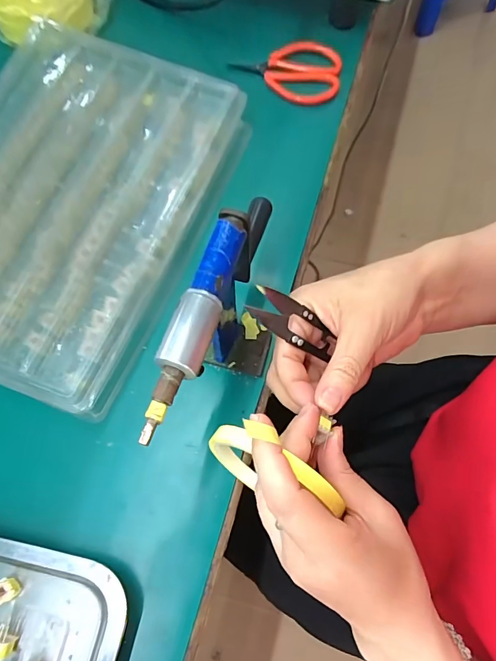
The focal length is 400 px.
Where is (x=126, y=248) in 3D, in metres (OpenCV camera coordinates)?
(-0.103, -0.057, 0.359)

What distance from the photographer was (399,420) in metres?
0.408

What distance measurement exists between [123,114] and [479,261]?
0.348 metres

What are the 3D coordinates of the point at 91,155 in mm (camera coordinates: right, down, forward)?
(-141, -141, 403)

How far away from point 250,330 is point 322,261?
0.937m

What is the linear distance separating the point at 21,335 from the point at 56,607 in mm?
208

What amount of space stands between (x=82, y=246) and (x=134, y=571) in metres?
0.275

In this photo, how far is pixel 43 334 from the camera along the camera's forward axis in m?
0.332

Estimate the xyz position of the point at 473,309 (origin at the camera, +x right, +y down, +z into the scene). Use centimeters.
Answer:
(15.9, -0.6, 29.9)

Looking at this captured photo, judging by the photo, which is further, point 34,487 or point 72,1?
point 72,1

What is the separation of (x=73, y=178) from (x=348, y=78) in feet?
0.979

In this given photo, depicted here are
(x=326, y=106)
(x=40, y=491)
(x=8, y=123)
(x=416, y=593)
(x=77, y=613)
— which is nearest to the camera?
(x=416, y=593)

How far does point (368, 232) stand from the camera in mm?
1411

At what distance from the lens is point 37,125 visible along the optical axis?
1.386 ft

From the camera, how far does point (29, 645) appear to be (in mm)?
233

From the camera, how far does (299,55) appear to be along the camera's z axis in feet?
1.624

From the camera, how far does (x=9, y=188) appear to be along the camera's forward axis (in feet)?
1.275

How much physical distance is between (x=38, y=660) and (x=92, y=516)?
4.06 inches

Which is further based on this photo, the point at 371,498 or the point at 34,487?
the point at 34,487

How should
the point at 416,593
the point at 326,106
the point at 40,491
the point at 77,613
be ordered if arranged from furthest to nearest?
1. the point at 326,106
2. the point at 40,491
3. the point at 77,613
4. the point at 416,593

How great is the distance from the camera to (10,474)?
0.309 meters

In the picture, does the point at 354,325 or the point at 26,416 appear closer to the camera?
the point at 354,325

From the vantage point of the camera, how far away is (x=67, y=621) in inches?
9.55
